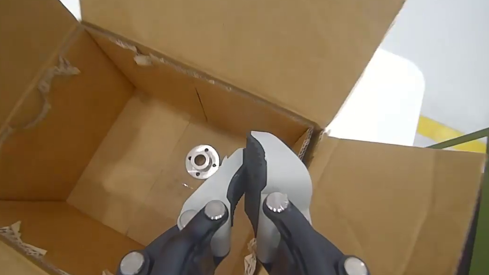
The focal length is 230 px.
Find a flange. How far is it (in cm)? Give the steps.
Pixel: (201, 161)
Edge pixels: (188, 173), (215, 151)
Span in pixels = sqrt((215 - 188)**2 + (173 - 151)**2) = 35 px
Actual span ~ 5.7 cm
Distance = focal length * actual span / span in pixels = 230 * 5.7 / 35 = 37.5 cm
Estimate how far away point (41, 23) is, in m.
0.21
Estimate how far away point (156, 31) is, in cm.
22.8
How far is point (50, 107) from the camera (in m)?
0.26
